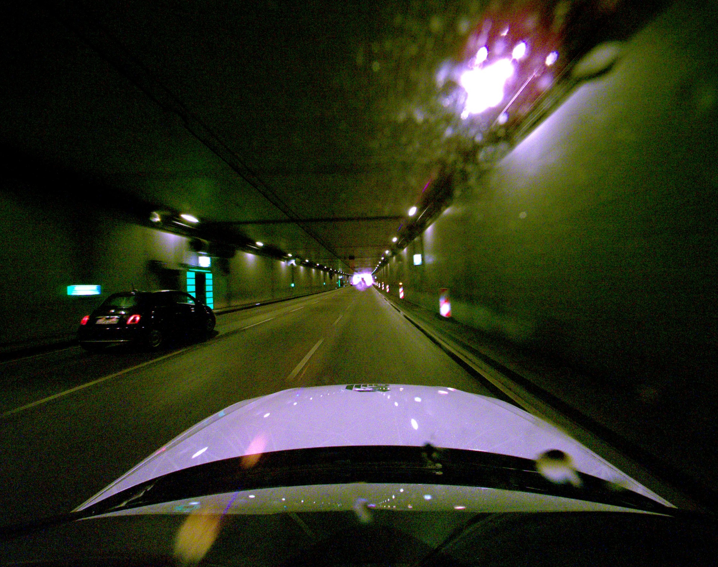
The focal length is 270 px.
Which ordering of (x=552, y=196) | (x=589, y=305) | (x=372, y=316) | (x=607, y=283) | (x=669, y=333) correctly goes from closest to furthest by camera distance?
(x=669, y=333) < (x=607, y=283) < (x=589, y=305) < (x=552, y=196) < (x=372, y=316)

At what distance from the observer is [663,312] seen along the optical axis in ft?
9.47

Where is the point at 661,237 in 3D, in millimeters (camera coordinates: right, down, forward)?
(3197, -474, 2890)

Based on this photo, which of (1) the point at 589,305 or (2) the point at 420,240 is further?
(2) the point at 420,240

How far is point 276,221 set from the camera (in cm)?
1496

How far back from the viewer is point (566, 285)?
4.28 m

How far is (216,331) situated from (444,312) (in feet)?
27.0

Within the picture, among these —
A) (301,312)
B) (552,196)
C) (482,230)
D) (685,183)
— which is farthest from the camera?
(301,312)

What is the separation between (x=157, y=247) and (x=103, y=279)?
2878mm

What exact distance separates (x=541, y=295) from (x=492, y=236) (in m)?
2.28

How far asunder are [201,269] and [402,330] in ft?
40.7

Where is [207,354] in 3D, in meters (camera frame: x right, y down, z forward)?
(-3.49, 1.61, 6.01)

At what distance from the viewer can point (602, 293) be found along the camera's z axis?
365 cm

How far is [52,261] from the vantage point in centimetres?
800

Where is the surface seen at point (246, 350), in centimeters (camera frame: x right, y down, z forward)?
(-280, 160, 638)

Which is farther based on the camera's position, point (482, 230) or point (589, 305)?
point (482, 230)

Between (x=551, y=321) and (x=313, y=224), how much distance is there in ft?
45.1

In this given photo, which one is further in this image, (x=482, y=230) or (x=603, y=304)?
(x=482, y=230)

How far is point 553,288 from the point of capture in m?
4.60

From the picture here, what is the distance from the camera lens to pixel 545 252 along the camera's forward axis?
476 centimetres

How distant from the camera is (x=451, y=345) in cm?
652

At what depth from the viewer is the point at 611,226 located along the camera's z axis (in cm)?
347

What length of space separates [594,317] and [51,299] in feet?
43.1
